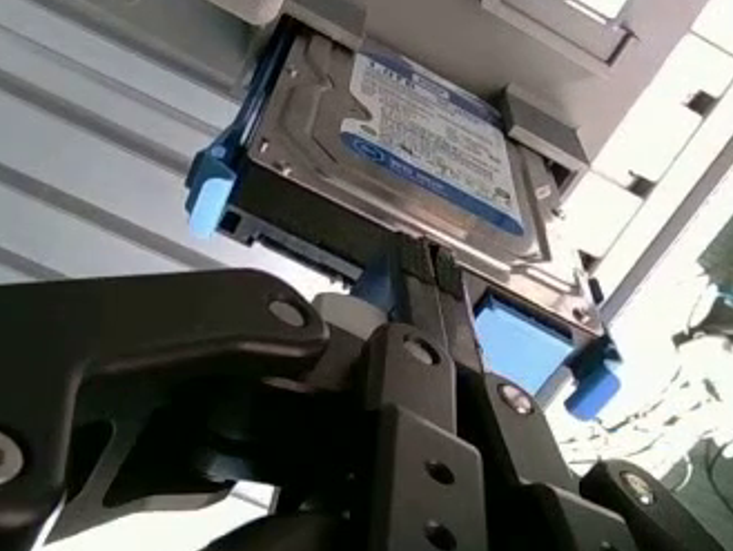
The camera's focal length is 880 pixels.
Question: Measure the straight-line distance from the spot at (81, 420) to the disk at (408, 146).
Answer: 7 in

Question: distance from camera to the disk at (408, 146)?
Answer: 10 in

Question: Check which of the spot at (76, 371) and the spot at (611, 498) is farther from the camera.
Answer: The spot at (611, 498)

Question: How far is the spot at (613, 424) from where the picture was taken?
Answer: 57 in

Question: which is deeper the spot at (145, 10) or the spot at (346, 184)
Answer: The spot at (145, 10)

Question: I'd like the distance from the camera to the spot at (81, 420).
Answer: 3 in

